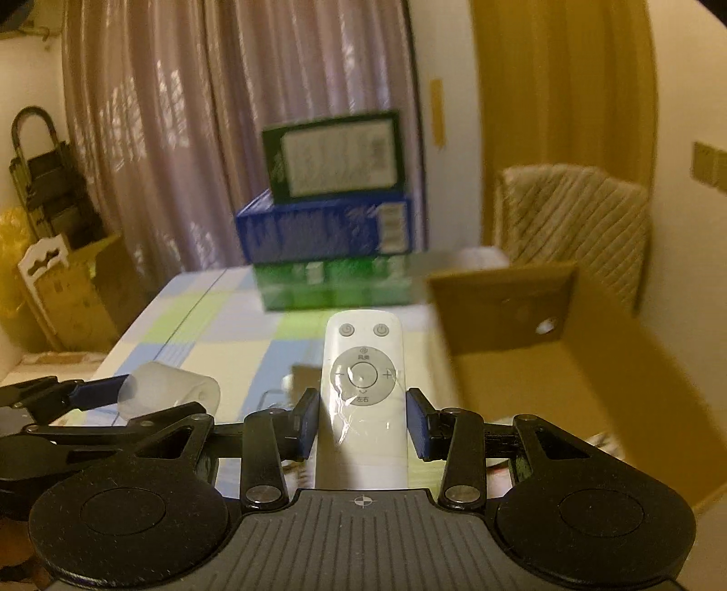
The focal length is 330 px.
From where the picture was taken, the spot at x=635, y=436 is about 10.2 in away.
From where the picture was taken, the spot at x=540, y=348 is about 17.3 in away.
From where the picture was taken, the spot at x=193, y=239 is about 63.1 in away.
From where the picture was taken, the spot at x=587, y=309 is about 14.3 in away.
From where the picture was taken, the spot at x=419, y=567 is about 1.6 in away.
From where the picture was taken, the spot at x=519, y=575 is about 1.4 in away.
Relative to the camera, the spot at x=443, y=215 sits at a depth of 44.7 in.
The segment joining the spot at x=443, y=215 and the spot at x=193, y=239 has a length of 49.7 in.
